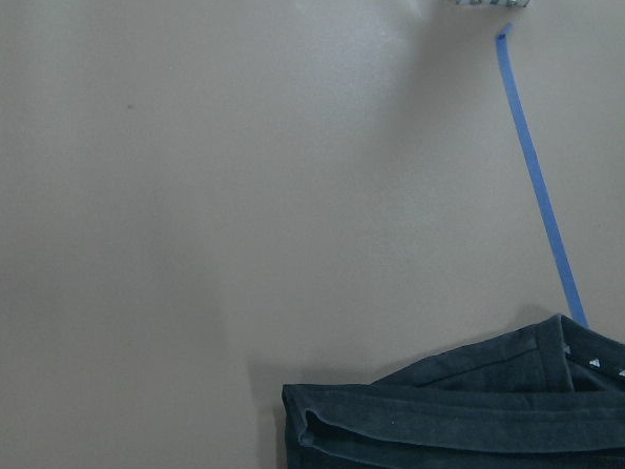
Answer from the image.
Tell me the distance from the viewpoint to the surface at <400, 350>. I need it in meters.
0.295

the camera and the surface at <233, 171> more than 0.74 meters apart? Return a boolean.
false

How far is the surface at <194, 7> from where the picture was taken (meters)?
0.345

